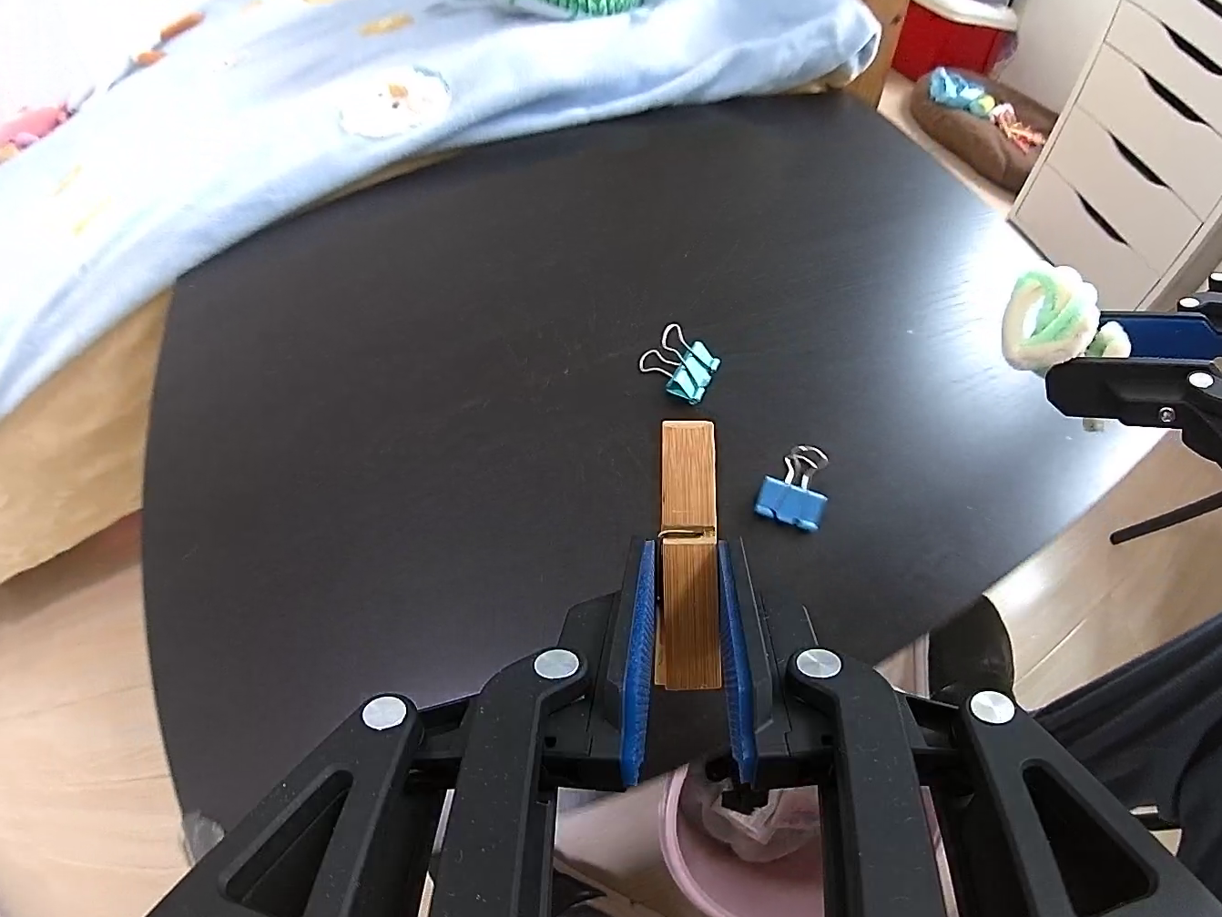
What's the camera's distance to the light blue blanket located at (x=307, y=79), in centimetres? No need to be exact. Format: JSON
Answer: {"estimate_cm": 38}
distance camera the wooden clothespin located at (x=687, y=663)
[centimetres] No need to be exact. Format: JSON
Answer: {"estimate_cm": 11}
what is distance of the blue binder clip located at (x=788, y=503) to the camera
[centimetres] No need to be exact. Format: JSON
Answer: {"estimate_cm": 22}
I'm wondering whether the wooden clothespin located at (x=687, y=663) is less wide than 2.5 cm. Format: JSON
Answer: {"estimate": true}
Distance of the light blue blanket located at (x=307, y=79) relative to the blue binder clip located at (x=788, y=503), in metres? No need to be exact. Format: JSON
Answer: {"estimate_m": 0.57}
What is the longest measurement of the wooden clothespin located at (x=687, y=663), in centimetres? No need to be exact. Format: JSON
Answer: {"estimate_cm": 6}
